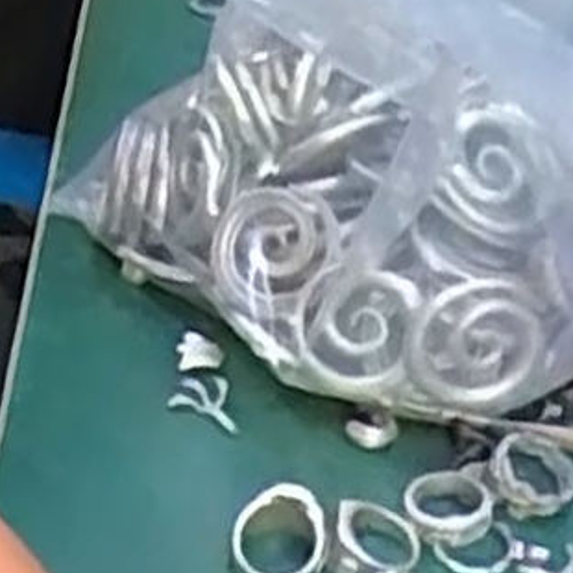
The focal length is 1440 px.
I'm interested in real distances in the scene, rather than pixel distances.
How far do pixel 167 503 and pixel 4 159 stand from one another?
650 millimetres

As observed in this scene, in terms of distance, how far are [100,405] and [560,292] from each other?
0.134 meters

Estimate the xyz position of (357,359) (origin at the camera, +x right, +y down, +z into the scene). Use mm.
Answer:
(20, 21, 406)

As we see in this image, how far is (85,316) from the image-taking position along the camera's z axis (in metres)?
0.451

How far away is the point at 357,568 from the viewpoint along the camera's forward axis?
1.209ft

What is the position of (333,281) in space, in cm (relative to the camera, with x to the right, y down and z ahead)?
(1.3, -0.1, 41.2)

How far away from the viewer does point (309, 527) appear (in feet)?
1.233

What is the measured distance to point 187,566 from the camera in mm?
376

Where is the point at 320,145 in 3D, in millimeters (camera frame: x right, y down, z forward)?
(10, -41, 427)

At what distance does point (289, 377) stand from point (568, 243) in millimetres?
85

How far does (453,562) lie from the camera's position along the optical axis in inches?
15.05

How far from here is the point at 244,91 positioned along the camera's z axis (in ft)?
1.418

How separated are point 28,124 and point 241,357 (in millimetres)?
537

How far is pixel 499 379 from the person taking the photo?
1.311ft

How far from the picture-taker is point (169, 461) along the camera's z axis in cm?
40.2

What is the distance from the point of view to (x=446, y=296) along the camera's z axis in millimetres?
397

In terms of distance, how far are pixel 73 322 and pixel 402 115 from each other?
120 mm
